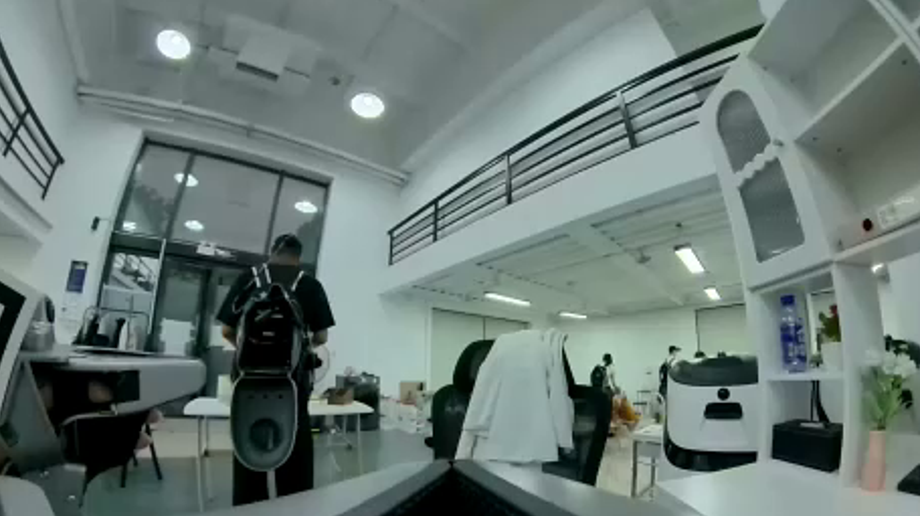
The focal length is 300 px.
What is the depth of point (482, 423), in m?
0.779
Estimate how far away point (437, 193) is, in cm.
475.3
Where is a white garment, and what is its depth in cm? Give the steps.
Location: (520, 407)
Edge pixels: (472, 396), (567, 396)
Apparent span = 567 - 472 = 95 px
True span ≈ 25.5 cm
Depth = focal length · true span / apparent span = 300 · 25.5 / 95 = 80.5 cm
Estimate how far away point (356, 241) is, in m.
5.036
